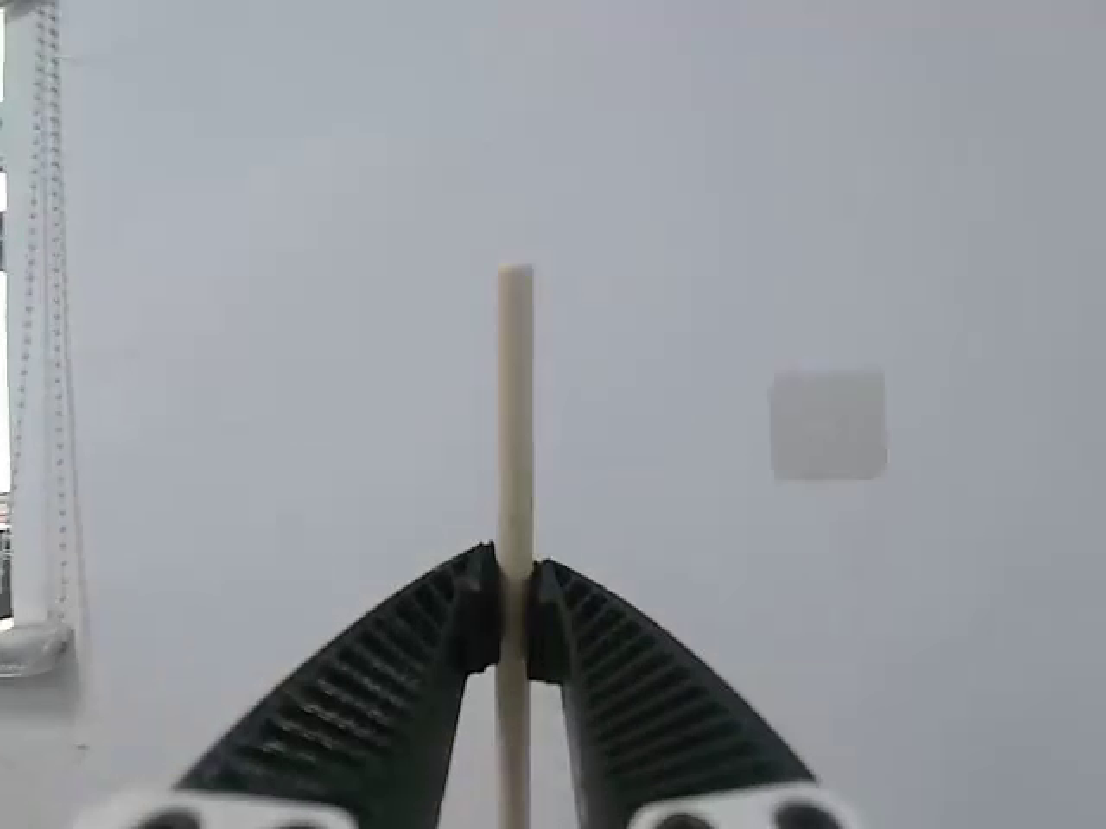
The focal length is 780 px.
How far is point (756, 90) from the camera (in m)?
0.39
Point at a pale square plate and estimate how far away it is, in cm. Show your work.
Pixel: (830, 425)
Endpoints: (826, 369), (829, 480)
Span in pixels = √((829 − 826)² + (480 − 369)²) = 111 px
True span ≈ 5.3 cm
Distance from the camera = focal length × true span / span in pixels = 780 × 5.3 / 111 = 37.2 cm
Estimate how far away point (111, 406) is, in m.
0.50
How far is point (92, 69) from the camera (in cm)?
50.5
